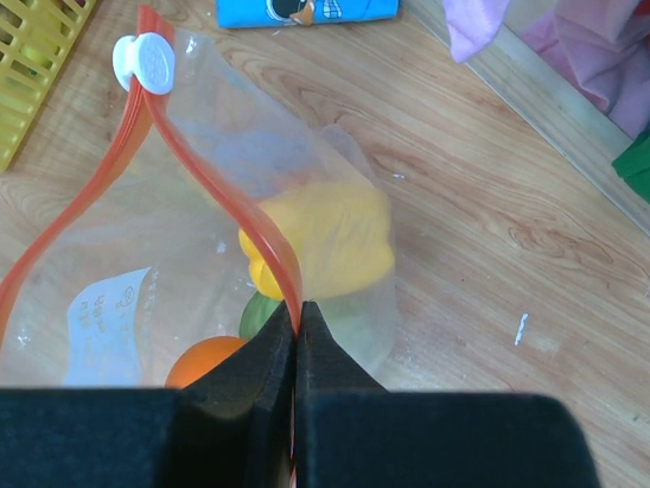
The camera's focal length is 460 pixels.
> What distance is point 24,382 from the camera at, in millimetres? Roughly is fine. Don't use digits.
Three hundred eighty-one millimetres.
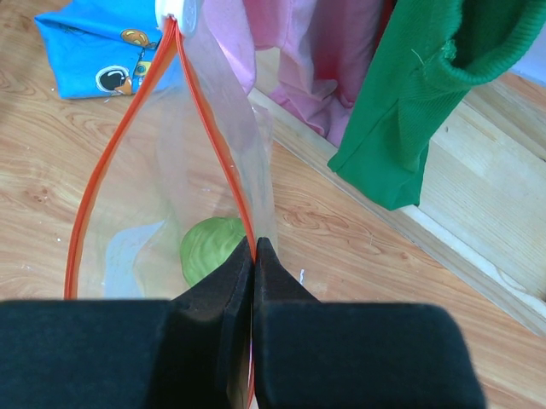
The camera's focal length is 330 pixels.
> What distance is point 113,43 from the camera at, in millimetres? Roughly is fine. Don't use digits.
Four hundred seven millimetres.
